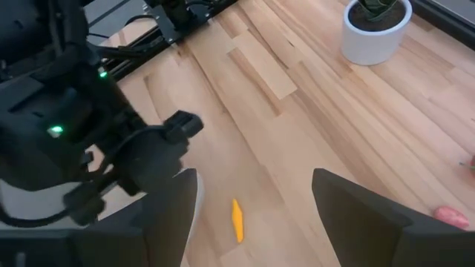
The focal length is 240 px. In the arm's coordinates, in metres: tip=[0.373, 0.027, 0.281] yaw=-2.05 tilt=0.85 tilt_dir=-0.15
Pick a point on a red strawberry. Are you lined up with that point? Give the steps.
Red strawberry: at (450, 216)
Spot straight below the gripper: (310, 224)
Offset right in the image ≈ 0.175 m
Offset up in the image ≈ 0.006 m
Image right, in the arm's axes = (cos(yaw), sin(yaw)) = (cos(-2.05), sin(-2.05)) = (-0.461, -0.887)
Image up, in the arm's axes = (-sin(yaw), cos(yaw)) = (0.887, -0.461)
Move = offset right × image right + offset up × image up = 0.175 × (-0.461, -0.887) + 0.006 × (0.887, -0.461) = (-0.075, -0.158) m
Goal = tip + move = (0.373, 0.027) + (-0.075, -0.158) = (0.298, -0.131) m
Distance to move = √((-0.075)² + (-0.158)²) = 0.175 m
Lined up (within 0.02 m)? 0.175 ≥ 0.02, so no
